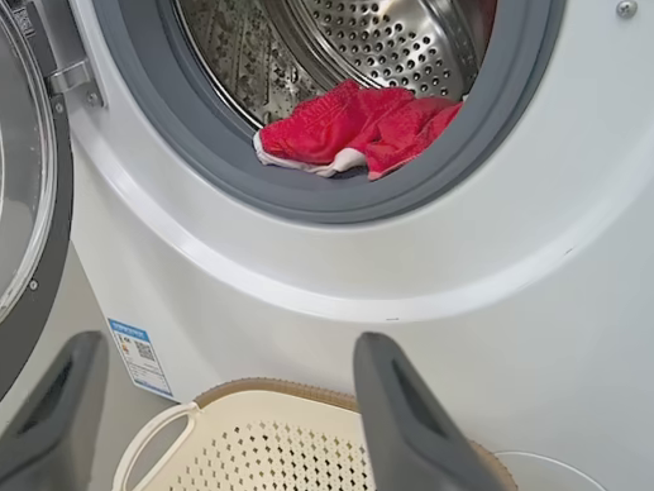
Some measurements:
**What's the range from the camera to the basket seen at (173, 428)? [millimetres]**
~562 millimeters

**How far back from the spot at (544, 304) is the hinge seen at (56, 24) along the optical axis? [millimetres]**
~85 millimeters

**camera-to-spot at (457, 31) minus camera-to-spot at (249, 273)? [millimetres]**
~180 millimeters

**What distance separates the basket seen at (173, 428) from the spot at (491, 373)? [millimetres]**
~287 millimeters

**Answer this for the image: the spot at (491, 373) closer to the camera than the spot at (229, 217)?**
Yep

